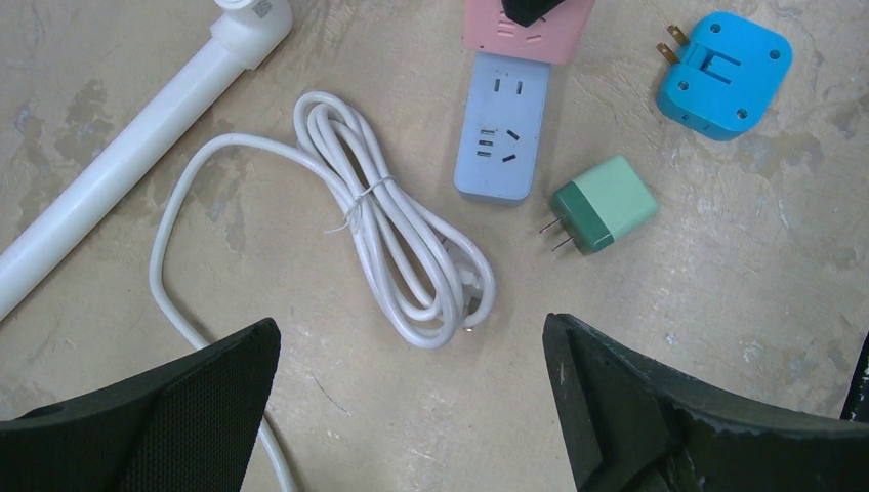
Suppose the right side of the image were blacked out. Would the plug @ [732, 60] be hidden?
Yes.
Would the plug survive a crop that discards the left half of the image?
Yes.
